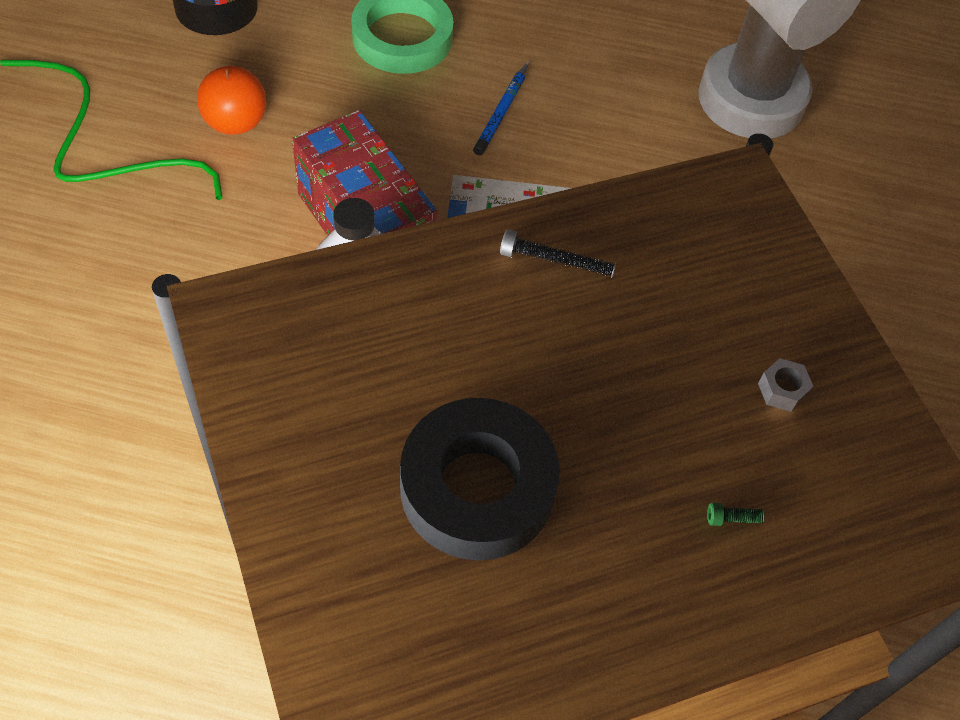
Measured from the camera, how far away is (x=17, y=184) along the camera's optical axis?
1.082m

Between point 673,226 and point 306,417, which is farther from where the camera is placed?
point 673,226

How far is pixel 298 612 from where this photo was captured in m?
0.441

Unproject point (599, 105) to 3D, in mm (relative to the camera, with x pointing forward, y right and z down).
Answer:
(1184, 125, -265)

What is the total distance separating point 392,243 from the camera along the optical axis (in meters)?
0.537

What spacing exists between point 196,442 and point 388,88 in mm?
441

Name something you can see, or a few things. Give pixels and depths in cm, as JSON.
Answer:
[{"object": "nut", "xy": [789, 375], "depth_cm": 50.7}, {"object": "bolt", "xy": [551, 254], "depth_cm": 52.9}]

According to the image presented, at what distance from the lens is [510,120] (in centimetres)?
116.5

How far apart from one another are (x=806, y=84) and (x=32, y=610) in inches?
34.73

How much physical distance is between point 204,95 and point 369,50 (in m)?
0.187

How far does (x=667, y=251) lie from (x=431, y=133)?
2.115 ft

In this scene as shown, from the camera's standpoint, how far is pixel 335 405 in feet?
1.606

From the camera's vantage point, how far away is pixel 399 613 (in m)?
0.443

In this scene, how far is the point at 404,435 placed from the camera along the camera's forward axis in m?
0.484

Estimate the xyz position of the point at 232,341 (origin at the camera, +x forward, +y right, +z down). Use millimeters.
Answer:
(503, -110, -8)

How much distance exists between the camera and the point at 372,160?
1020mm

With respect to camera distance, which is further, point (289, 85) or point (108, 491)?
point (289, 85)

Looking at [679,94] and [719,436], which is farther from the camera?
[679,94]
